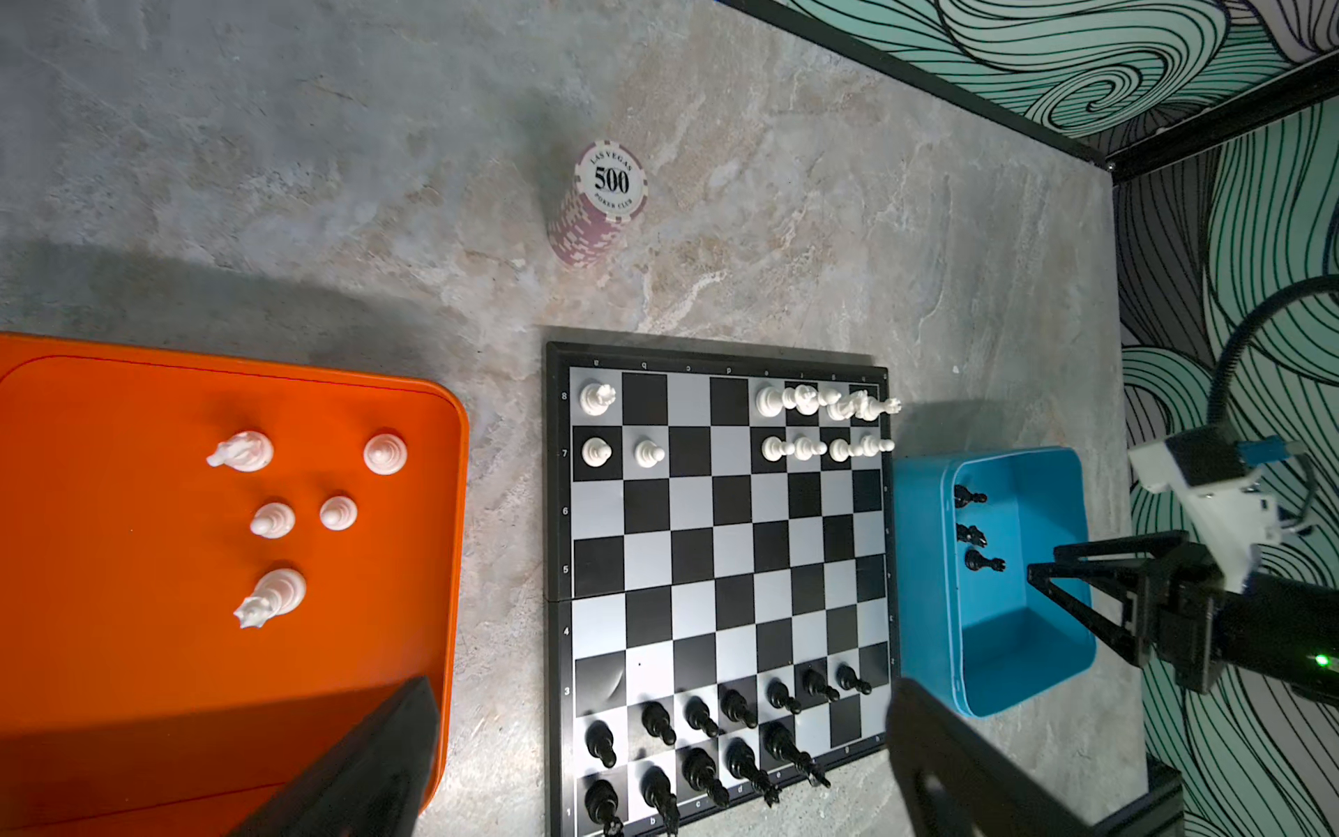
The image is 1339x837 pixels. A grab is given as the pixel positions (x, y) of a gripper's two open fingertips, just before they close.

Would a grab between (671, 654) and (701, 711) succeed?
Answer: No

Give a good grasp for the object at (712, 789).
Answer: [[702, 799], [705, 751]]

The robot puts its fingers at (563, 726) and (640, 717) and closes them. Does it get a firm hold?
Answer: No

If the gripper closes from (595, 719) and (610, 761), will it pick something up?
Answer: Yes

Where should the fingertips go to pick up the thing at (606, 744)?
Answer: [[583, 773], [612, 716]]

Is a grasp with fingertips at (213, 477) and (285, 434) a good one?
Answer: Yes

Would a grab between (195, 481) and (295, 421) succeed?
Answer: Yes

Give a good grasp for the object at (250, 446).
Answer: [[221, 429], [281, 479]]

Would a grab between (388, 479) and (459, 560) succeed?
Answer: No

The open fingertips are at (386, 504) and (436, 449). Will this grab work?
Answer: No

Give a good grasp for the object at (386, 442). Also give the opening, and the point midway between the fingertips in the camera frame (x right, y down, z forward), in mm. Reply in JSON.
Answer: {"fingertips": [[351, 425], [418, 483]], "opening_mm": 43, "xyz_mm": [-145, 12, 250]}

